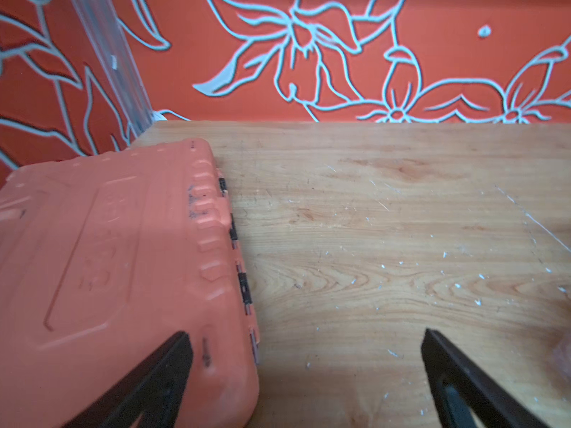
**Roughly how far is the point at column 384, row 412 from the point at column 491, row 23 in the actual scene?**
~51.7 cm

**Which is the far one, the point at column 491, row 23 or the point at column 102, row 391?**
the point at column 491, row 23

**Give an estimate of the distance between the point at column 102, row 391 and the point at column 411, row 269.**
~22.2 cm

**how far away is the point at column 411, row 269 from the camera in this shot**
~21.3 cm

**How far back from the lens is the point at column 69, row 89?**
~35.4 cm

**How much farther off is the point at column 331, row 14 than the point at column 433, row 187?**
~6.1 cm

